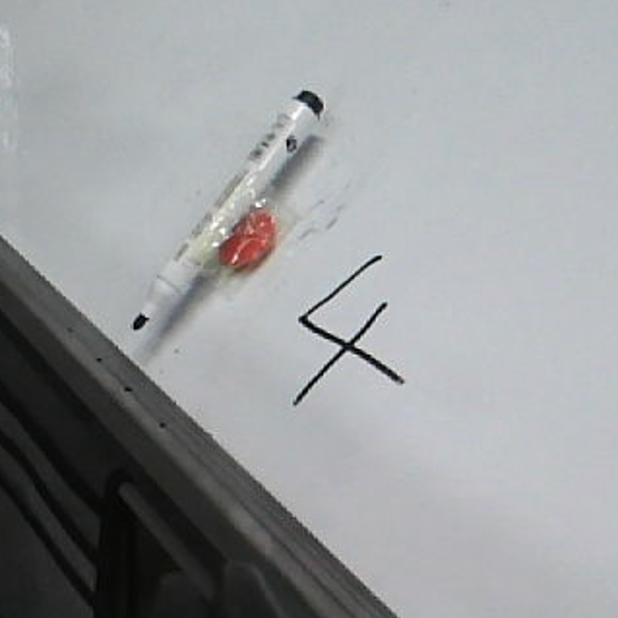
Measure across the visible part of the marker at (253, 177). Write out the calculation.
Real span ~ 13.3 cm
Opposite edges: (138, 328), (316, 96)
Span in pixels = sqrt((316 - 138)**2 + (328 - 96)**2) = 292 px
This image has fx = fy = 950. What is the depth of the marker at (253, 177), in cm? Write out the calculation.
Distance from the camera = focal length * real span / span in pixels = 950 * 13.3 / 292 = 43.3 cm
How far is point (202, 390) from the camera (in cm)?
39.8
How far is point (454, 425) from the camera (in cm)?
32.3
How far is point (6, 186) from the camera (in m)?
0.58
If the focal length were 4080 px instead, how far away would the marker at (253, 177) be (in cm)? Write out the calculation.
Distance from the camera = focal length * real span / span in pixels = 4080 * 13.3 / 292 = 185.8 cm
